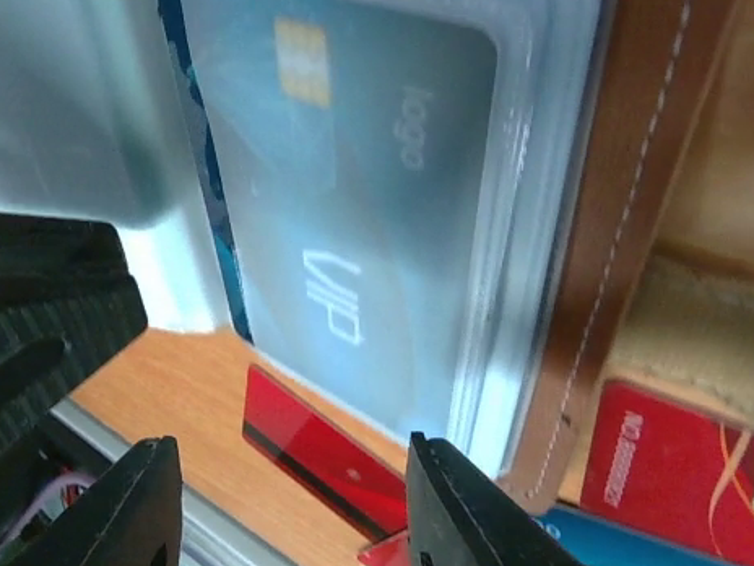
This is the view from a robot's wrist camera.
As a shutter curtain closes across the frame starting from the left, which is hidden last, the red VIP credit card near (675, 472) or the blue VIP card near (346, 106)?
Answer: the red VIP credit card
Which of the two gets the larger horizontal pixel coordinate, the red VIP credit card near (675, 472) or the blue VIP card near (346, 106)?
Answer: the red VIP credit card
